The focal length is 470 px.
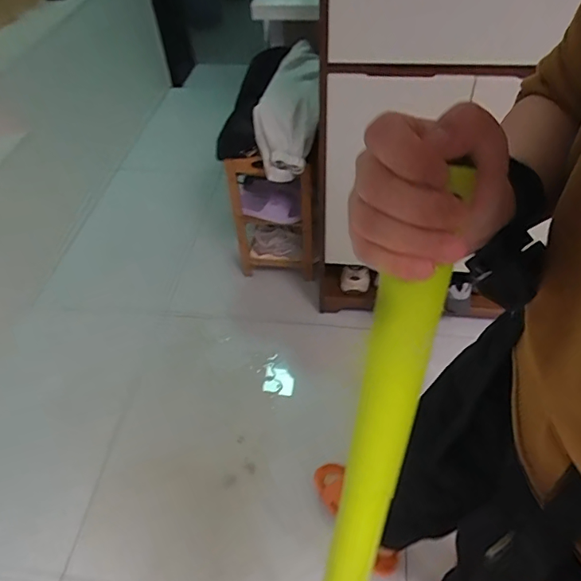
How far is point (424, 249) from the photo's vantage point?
22.5 cm

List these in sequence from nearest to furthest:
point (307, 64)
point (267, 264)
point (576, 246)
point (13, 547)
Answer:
1. point (576, 246)
2. point (13, 547)
3. point (307, 64)
4. point (267, 264)

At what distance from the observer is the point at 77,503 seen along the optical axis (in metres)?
1.164

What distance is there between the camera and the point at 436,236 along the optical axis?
8.81 inches

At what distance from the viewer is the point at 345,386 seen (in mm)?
1346

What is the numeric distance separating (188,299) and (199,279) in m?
0.075

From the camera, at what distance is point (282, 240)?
1589 mm

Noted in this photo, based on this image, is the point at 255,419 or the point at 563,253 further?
the point at 255,419

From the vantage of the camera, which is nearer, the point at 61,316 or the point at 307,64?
the point at 307,64

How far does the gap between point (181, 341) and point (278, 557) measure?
2.303 feet

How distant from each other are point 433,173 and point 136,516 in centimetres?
120.7

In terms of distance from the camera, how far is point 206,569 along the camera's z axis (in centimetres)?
110.3

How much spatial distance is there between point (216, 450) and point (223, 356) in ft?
0.945

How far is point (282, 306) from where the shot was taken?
1.538 m

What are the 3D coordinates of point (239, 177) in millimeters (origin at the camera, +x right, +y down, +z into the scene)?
(-151, -334, 1389)

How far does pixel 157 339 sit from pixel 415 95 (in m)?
1.049

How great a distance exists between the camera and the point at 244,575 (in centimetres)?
109.1

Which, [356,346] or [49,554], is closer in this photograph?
[49,554]

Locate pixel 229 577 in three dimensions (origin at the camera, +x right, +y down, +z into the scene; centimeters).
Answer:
(-14.1, 66.3, 109.2)

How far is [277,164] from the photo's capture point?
47.94 inches

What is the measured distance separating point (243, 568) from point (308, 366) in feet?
1.774

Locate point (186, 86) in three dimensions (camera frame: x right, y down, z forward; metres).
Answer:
(-0.559, -1.099, 2.542)

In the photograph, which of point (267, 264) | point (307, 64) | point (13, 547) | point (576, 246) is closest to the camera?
point (576, 246)
